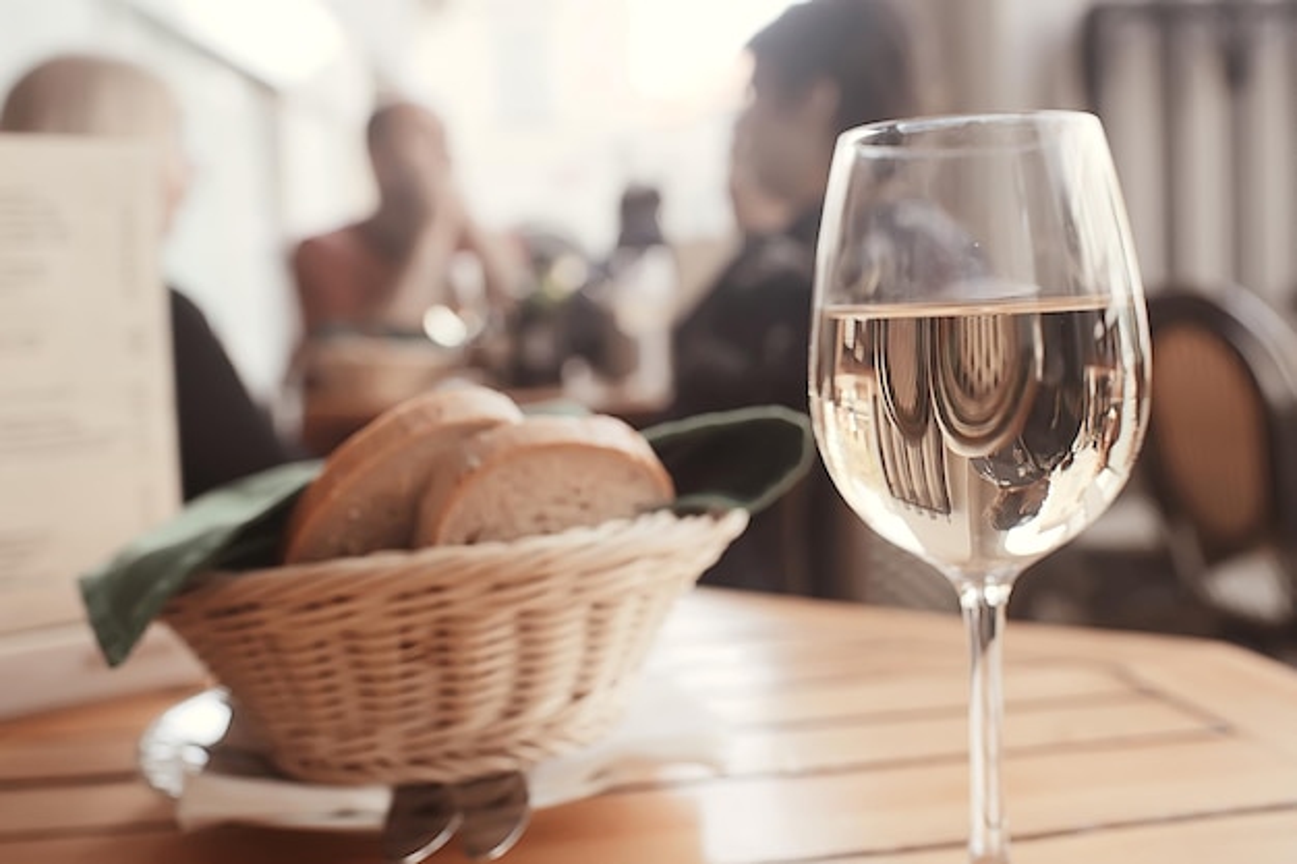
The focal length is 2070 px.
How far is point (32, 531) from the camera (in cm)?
85.5
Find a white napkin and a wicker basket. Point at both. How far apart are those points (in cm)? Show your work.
White napkin: at (550, 784), depth ≈ 66.5 cm
Wicker basket: at (446, 649), depth ≈ 64.1 cm
Offset across the image ≈ 5.5 cm
Depth offset = 66.5 − 64.1 = 2.4 cm
Distance = √(offset across the image² + depth offset²) = √(5.5² + 2.4²) = 6.0 cm
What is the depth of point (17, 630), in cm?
84.4
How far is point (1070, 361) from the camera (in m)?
0.569
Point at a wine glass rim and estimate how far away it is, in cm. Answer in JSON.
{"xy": [941, 123], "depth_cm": 58.0}
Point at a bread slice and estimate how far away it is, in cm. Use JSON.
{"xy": [541, 481], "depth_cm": 67.2}
